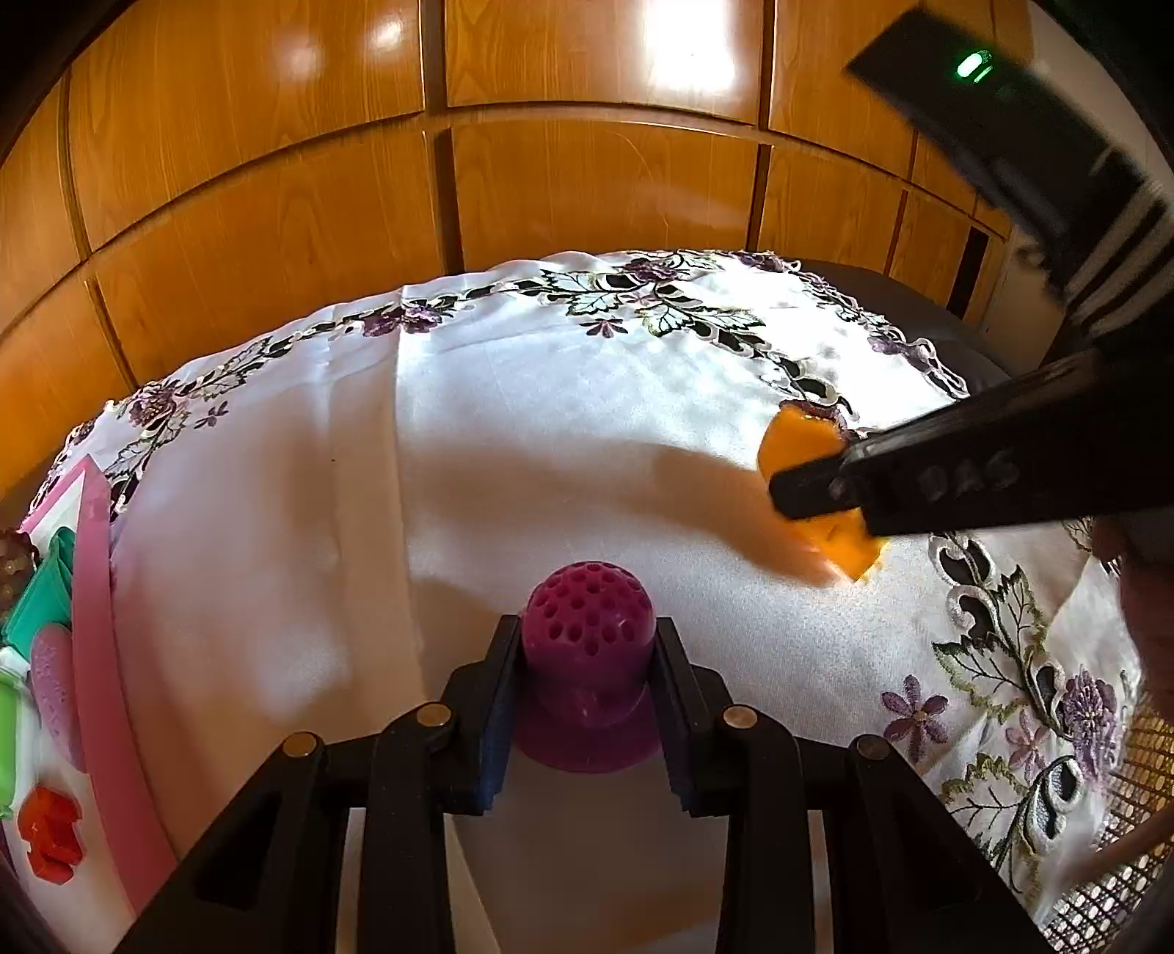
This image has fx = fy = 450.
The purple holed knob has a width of 27 millimetres.
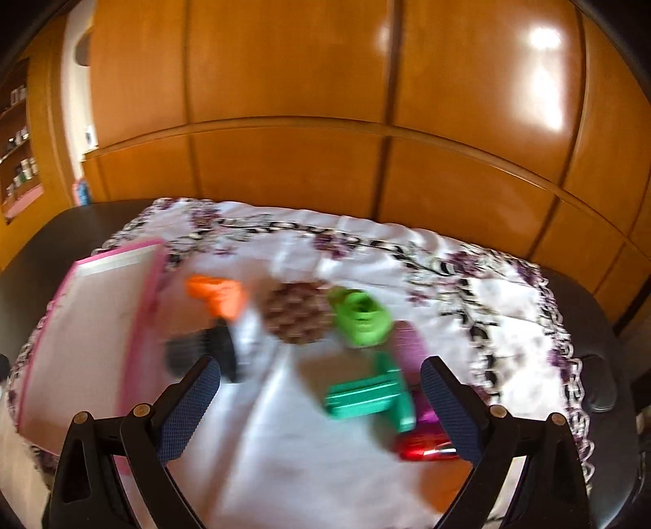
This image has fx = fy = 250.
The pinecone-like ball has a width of 64 millimetres.
